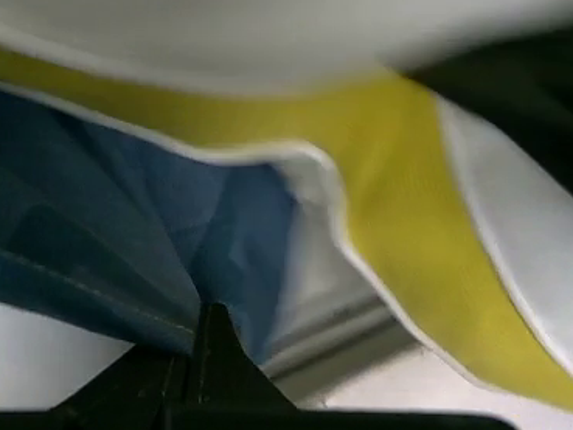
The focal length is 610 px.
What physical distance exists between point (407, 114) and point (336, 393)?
0.526 feet

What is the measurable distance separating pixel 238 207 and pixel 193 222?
0.81 inches

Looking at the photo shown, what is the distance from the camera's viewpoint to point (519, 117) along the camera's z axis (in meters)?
0.114

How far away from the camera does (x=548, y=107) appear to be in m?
0.105

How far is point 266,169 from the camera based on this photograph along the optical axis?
0.201 metres

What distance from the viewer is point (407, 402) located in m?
0.291

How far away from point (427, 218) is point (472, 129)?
1.03 inches

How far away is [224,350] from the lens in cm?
10.6

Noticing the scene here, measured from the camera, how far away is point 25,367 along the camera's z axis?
18.6 centimetres

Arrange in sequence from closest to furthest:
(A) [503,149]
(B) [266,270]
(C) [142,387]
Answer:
(C) [142,387] < (A) [503,149] < (B) [266,270]

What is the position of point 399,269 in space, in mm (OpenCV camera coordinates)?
(30, 15, 166)

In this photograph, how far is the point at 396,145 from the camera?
14.6cm

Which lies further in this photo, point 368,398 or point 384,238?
point 368,398

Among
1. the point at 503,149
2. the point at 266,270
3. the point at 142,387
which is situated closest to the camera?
the point at 142,387

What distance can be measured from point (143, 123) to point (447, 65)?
0.061m

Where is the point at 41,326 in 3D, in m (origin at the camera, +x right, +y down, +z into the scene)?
(-0.079, 0.036, 0.187)

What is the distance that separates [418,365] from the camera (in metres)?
0.290

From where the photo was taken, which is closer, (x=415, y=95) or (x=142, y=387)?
(x=142, y=387)

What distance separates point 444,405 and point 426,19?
244 millimetres

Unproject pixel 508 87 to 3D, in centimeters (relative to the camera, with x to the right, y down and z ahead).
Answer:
(3.8, -2.2, 10.9)

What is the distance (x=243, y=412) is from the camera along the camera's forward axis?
3.3 centimetres

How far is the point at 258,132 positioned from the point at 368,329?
16.2 centimetres

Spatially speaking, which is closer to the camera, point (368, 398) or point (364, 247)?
point (364, 247)
